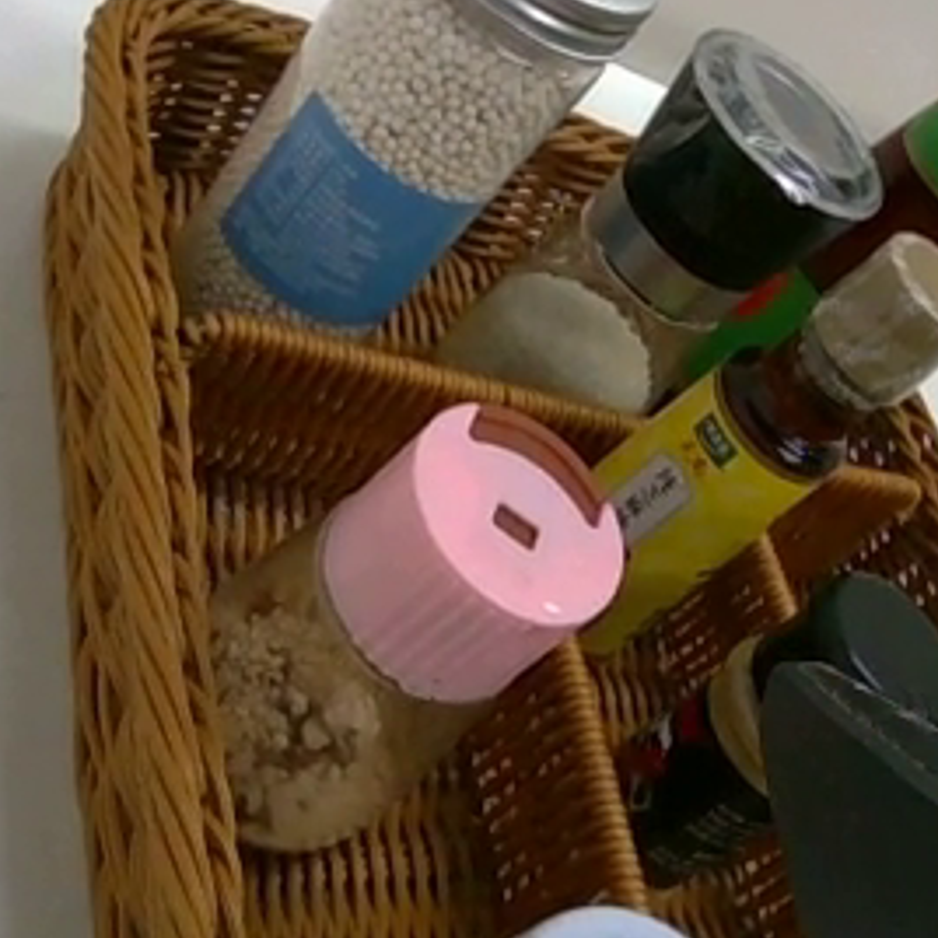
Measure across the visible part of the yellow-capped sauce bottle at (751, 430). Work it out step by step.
Physical span ≈ 3.7 cm
Endpoints: (704, 374), (805, 494)
Span in the image = √((805 - 704)² + (494 - 374)²) = 157 px
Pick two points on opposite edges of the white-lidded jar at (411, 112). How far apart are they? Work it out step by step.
Physical span ≈ 5.6 cm
Endpoints: (309, 31), (500, 184)
Span in the image = √((500 - 309)² + (184 - 31)²) = 245 px
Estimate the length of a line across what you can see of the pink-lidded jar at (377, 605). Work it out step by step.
Physical span ≈ 4.9 cm
Endpoints: (314, 525), (469, 723)
Span in the image = √((469 - 314)² + (723 - 525)²) = 251 px
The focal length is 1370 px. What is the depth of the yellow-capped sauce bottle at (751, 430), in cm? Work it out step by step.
Depth = focal length × physical span / span in the image = 1370 × 3.7 / 157 = 32.3 cm
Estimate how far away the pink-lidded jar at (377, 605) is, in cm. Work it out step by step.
Depth = focal length × physical span / span in the image = 1370 × 4.9 / 251 = 26.7 cm
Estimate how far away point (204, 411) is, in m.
0.336
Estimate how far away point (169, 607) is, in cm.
26.4
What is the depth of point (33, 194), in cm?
39.0
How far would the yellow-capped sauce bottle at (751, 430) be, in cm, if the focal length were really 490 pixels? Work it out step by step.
Depth = focal length × physical span / span in the image = 490 × 3.7 / 157 = 11.5 cm
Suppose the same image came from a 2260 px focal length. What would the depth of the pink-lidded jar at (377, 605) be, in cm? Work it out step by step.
Depth = focal length × physical span / span in the image = 2260 × 4.9 / 251 = 44.1 cm
